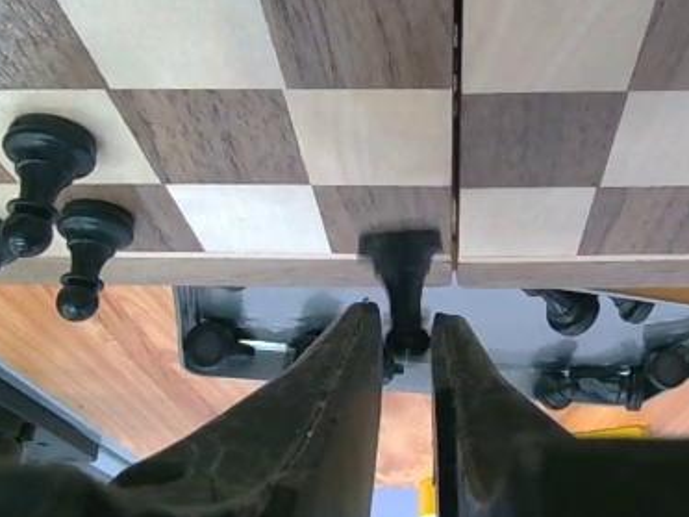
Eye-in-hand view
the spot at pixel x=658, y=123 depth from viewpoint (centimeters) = 13.4
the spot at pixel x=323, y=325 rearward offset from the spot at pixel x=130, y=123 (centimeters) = 15.7
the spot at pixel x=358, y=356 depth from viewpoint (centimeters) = 11.9
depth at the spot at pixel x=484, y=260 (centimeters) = 18.6
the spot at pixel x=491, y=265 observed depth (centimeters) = 18.9
